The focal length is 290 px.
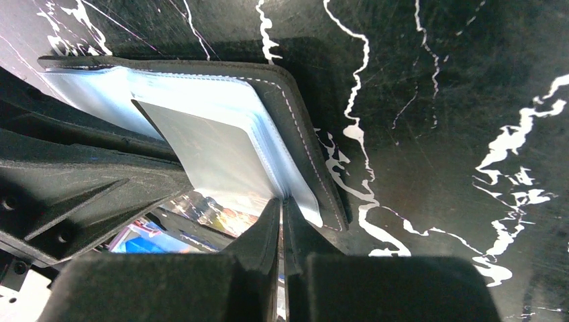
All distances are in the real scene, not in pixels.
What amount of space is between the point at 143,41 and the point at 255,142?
56mm

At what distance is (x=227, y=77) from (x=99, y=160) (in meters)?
0.078

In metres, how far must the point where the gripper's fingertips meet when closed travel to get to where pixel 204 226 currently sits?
0.209

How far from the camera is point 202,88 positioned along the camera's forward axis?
0.326ft

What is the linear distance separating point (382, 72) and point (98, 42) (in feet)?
0.387

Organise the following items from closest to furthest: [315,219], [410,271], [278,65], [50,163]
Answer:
[410,271], [278,65], [50,163], [315,219]

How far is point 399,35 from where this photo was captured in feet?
0.210

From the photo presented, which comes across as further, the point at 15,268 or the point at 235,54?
the point at 15,268

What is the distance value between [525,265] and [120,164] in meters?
0.172

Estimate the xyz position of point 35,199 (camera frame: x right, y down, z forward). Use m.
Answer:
(-0.114, 0.016, 0.131)

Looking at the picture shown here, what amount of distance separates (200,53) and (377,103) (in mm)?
61

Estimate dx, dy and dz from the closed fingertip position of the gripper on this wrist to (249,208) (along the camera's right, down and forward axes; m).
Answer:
(-0.019, 0.007, 0.021)

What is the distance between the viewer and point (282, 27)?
7.6 centimetres

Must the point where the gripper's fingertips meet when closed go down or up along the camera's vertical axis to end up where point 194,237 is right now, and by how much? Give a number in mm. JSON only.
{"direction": "down", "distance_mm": 86}

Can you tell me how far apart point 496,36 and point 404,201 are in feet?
0.228

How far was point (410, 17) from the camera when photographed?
0.197 feet

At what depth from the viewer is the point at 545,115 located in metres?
0.063

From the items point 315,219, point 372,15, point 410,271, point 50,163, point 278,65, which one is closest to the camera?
point 410,271

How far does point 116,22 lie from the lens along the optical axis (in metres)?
0.105

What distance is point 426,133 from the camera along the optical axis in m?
0.082

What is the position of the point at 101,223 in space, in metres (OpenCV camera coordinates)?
(-0.096, 0.031, 0.151)

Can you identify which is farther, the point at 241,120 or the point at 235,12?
the point at 241,120

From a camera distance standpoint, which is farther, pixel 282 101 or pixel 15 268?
pixel 15 268

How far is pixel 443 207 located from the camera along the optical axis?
0.105 meters

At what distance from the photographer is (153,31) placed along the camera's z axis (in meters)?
0.100

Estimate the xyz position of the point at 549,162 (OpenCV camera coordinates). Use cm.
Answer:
(6.5, -0.1, 7.1)

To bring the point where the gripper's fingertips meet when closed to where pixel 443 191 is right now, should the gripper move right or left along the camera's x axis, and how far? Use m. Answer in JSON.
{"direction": "right", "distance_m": 0.055}
